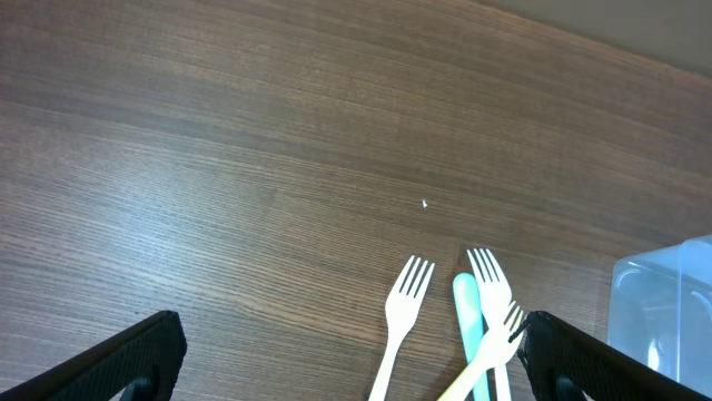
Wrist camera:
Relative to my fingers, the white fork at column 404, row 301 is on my right.
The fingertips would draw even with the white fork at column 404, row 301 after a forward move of 15 cm.
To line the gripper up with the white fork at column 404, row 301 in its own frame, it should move 4 cm to the right and 13 cm down.
